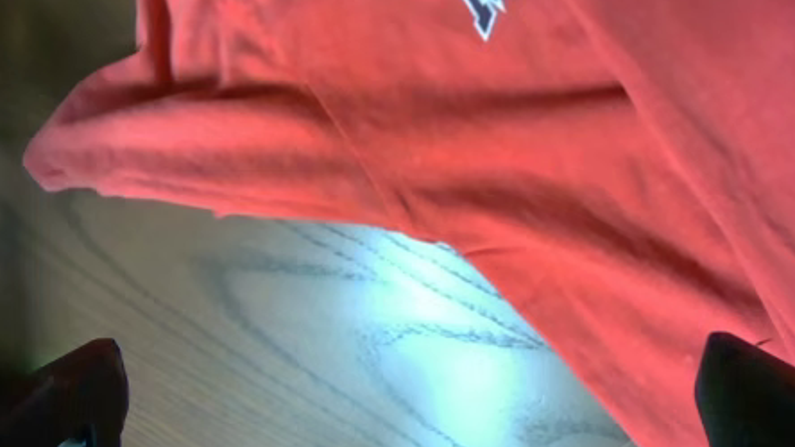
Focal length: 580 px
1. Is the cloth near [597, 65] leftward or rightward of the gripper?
right
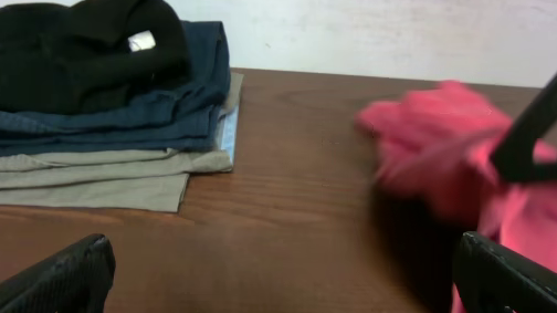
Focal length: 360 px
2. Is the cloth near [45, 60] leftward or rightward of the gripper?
left
